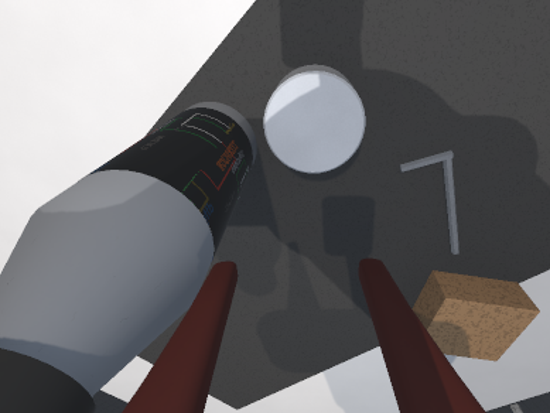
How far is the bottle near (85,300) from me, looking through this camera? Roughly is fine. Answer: Roughly 6 cm.
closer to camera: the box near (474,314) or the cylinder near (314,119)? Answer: The cylinder, by the look of it.
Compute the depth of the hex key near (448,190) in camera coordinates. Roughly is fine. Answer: Somewhere near 18 cm.
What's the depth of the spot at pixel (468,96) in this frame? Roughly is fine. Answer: Estimated at 16 cm.
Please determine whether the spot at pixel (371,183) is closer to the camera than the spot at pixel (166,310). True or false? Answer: false
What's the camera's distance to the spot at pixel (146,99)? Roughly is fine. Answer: 18 cm or so.
